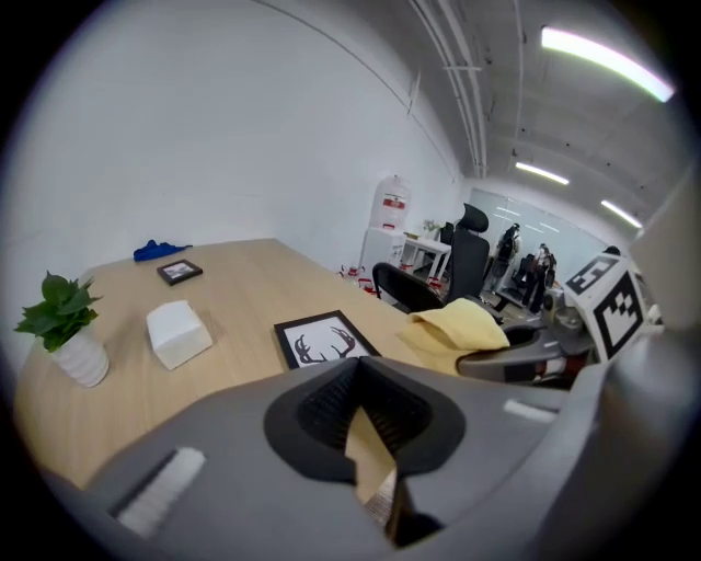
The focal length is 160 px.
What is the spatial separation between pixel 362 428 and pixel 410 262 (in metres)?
2.552

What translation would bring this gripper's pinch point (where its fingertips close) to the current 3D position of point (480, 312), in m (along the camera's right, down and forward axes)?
(0.133, -0.017, 0.042)

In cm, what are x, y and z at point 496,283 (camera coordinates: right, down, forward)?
(310.8, 7.5, 286.9)

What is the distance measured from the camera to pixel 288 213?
905mm

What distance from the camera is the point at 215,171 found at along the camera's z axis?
21.02 inches

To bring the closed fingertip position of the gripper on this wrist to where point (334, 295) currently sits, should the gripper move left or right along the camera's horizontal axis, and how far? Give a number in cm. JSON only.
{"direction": "left", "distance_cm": 5.6}

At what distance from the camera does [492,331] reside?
5.28 inches

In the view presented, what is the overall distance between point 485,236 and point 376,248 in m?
4.096

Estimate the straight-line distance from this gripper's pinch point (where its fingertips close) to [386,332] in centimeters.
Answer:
25.5

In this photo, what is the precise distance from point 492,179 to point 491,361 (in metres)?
5.423

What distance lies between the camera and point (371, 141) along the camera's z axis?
109.2 cm

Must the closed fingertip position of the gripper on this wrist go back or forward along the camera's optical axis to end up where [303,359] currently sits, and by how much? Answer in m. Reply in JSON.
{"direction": "forward", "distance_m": 0.133}

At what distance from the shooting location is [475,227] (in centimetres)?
97.4

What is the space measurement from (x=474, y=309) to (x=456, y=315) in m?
0.024

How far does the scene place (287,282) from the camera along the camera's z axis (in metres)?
0.476

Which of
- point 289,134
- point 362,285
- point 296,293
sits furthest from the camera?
point 362,285

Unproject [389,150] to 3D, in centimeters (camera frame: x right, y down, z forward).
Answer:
(34.4, -118.8, 126.7)

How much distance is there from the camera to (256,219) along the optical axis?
78.6cm

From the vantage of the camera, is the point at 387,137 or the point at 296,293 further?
the point at 387,137

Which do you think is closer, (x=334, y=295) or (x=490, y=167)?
(x=334, y=295)

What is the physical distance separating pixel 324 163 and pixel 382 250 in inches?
32.29

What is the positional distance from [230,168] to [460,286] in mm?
1440

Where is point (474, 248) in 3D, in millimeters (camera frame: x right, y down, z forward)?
(844, -218, 970)

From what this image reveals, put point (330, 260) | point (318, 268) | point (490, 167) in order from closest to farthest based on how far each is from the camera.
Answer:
point (318, 268) → point (330, 260) → point (490, 167)

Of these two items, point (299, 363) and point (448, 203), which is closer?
point (299, 363)

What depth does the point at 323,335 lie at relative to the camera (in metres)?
0.301

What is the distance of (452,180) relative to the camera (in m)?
2.912
